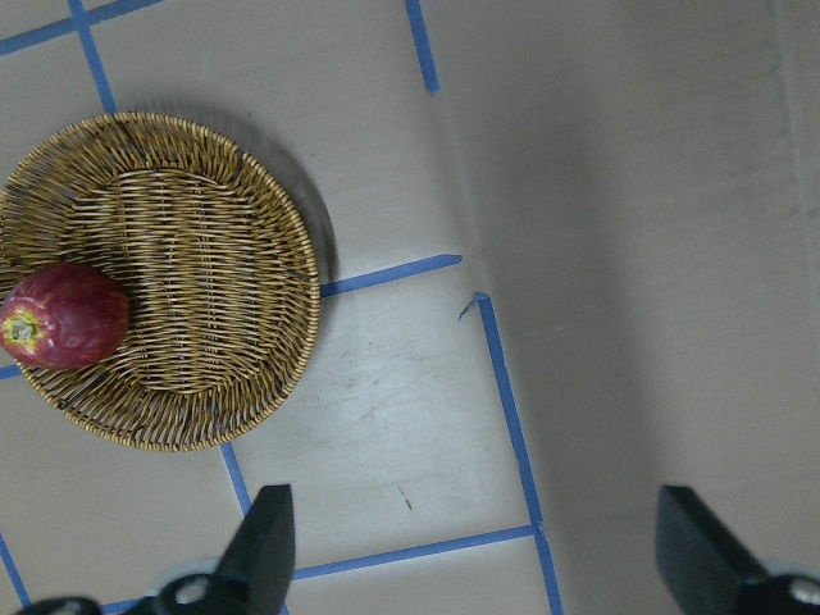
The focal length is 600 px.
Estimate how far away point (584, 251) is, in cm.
44.9
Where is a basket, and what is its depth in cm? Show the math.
Location: (194, 256)
Edge pixels: (160, 114), (160, 450)
Apparent size = 450 - 114 = 336 px
Real size: about 25.3 cm
Distance = focal length * real size / apparent size = 600 * 25.3 / 336 = 45.2 cm
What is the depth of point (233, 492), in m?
0.514
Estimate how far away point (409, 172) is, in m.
0.444
